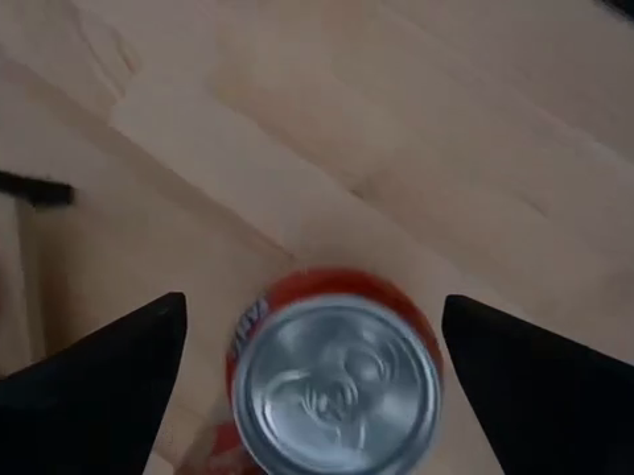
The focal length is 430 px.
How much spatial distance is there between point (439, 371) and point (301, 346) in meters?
0.040

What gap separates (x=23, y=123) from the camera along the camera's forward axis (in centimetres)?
23.3

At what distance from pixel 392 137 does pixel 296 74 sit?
6.3cm

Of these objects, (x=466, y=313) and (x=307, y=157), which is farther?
(x=307, y=157)

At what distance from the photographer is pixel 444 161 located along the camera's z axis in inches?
9.21

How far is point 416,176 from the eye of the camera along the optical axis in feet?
0.768

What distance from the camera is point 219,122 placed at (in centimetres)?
23.4

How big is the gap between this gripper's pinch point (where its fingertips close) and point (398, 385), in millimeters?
30

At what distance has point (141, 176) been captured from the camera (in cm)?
23.4

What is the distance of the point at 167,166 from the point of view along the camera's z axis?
23.4 centimetres

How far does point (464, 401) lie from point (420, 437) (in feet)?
0.437

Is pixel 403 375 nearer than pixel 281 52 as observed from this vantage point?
Yes

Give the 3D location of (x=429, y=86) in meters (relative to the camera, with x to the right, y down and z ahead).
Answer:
(0.059, -0.080, 0.233)

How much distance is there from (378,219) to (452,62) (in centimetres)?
9.1

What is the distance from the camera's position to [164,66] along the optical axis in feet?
0.764

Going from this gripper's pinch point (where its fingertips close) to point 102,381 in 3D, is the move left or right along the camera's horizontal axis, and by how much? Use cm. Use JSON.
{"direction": "left", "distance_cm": 3.4}

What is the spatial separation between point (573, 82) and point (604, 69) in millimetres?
16

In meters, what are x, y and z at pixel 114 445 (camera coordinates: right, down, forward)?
(-0.034, 0.034, 0.067)

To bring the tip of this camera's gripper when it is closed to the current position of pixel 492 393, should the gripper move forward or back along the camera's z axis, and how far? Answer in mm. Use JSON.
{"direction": "back", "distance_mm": 20}

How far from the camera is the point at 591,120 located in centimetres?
23.3

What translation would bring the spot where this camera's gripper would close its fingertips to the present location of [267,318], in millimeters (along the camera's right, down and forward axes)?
(-15, 2, 7)

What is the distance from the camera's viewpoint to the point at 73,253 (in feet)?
0.773

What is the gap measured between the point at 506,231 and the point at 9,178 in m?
0.246

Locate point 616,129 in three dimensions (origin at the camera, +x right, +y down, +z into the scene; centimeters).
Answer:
(15.4, -5.6, 23.3)

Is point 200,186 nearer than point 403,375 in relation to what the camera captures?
No
